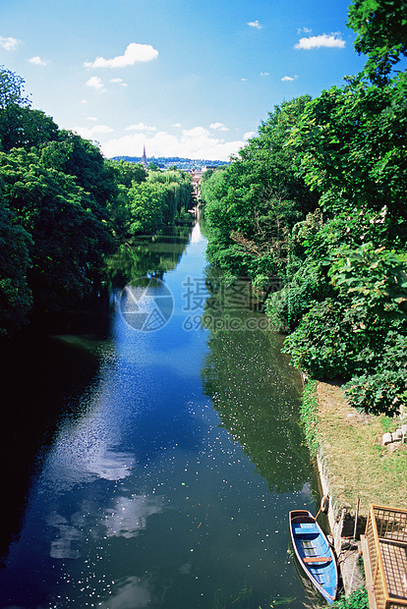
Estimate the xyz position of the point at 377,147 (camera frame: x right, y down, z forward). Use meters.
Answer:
(3.42, -3.09, 8.05)

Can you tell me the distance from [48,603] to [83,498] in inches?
123

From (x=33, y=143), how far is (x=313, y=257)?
29.3m

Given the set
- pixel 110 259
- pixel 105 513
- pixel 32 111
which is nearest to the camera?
pixel 105 513

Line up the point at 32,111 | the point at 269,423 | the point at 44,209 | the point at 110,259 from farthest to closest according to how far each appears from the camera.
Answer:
the point at 110,259
the point at 32,111
the point at 44,209
the point at 269,423

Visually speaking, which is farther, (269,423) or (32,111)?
(32,111)

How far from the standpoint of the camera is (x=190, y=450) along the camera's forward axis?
14188mm

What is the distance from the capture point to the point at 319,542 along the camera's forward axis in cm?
1014

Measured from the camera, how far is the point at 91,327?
2534 cm

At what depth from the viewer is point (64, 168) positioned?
35.0 m

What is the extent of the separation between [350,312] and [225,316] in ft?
65.0

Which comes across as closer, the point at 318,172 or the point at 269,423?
the point at 318,172

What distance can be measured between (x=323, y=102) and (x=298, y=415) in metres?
11.8

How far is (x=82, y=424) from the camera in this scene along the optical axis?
50.9 feet

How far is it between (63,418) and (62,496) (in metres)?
4.17

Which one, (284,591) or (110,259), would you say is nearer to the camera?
(284,591)

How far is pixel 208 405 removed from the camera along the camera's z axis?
17.2 meters

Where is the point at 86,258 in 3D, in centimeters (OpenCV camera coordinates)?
(-956, -372, 3322)

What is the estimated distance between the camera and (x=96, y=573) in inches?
380

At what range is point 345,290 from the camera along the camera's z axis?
8211mm

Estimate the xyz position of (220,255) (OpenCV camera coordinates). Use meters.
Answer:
(1.26, -3.57, 29.95)

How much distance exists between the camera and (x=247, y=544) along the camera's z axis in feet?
34.4

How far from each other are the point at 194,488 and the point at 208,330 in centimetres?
1384
